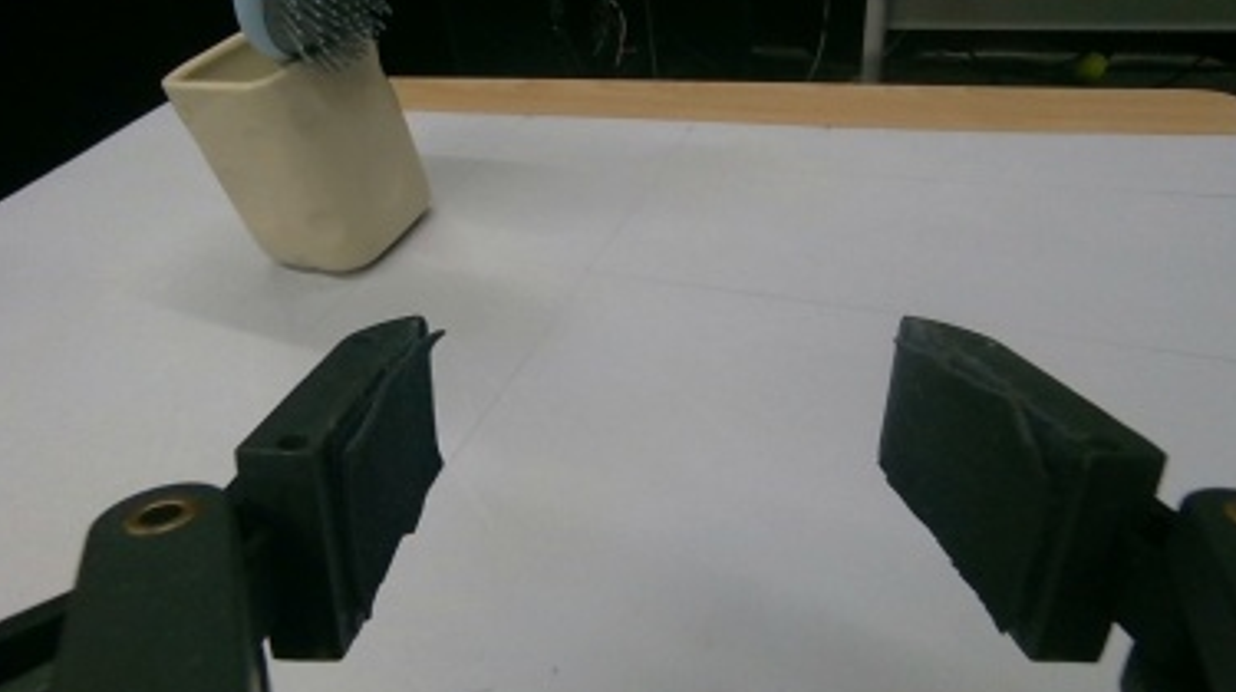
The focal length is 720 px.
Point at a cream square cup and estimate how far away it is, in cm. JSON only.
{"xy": [298, 130], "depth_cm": 32.1}
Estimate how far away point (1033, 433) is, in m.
0.074
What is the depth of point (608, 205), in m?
0.383
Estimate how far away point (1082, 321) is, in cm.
26.3
